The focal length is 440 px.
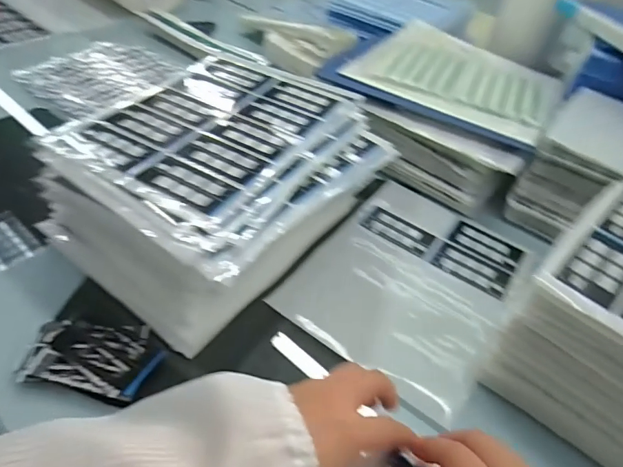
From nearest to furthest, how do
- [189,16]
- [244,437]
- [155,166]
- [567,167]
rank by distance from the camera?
[244,437], [155,166], [567,167], [189,16]

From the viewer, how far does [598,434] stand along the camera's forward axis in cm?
35.0

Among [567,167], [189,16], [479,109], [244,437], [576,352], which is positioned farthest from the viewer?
[189,16]

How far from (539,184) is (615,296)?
24.6cm

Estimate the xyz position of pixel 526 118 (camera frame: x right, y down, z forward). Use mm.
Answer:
(279, -150, 567)

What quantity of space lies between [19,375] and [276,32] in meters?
0.703

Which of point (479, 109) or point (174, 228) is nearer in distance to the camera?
point (174, 228)

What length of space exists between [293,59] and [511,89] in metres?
0.372

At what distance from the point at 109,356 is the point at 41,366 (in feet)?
0.174

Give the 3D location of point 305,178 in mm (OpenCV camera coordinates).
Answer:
(-6, -56, 436)

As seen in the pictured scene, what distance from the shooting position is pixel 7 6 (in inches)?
33.72

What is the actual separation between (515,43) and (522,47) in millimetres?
14

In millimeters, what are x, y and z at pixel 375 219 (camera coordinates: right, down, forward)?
(80, -18, 546)

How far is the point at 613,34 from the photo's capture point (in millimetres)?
612

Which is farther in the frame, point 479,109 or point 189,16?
point 189,16

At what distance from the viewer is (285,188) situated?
1.364 feet

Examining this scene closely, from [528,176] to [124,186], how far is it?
47.4 centimetres

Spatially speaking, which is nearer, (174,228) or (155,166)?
(174,228)

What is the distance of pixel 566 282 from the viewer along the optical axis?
0.346 metres

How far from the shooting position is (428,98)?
22.98 inches

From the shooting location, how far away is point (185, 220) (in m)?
0.361

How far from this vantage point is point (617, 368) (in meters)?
0.323

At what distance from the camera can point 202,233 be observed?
1.175 feet
